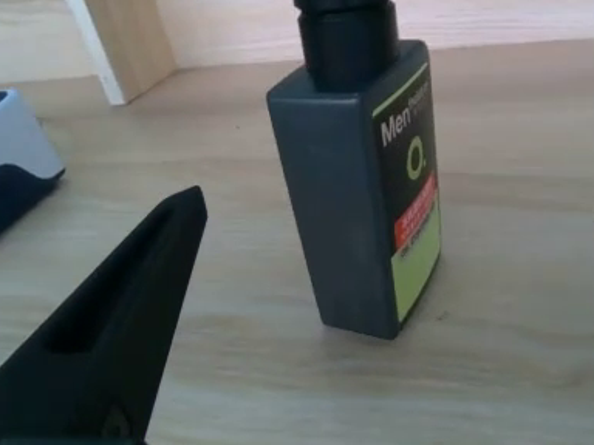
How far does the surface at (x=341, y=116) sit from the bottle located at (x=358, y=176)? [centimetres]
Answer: 2.0 centimetres
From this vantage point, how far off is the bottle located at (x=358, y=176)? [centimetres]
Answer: 15.7 centimetres
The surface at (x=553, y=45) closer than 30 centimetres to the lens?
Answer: no
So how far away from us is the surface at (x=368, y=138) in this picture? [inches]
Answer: 5.9 inches
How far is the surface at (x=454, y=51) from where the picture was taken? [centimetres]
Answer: 46.7 centimetres
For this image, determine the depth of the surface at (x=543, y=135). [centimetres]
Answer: 30.8 centimetres
